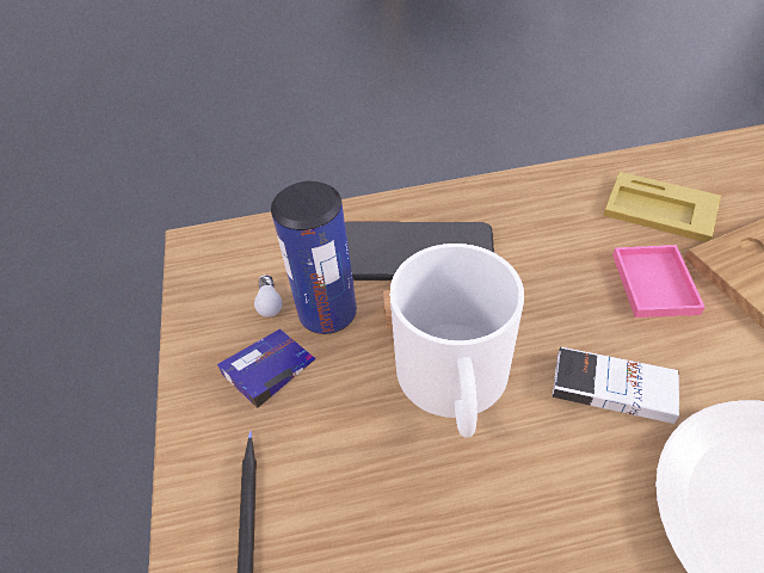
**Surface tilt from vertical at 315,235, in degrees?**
0 deg

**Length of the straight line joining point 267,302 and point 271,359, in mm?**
53 mm

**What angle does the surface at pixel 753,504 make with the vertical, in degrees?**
90 deg

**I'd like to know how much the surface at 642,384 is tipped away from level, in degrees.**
0 deg

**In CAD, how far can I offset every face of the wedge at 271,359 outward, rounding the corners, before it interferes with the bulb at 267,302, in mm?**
13 mm

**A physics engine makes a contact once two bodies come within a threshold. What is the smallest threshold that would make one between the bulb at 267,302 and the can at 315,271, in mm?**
14 mm

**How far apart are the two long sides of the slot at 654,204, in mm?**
32 mm

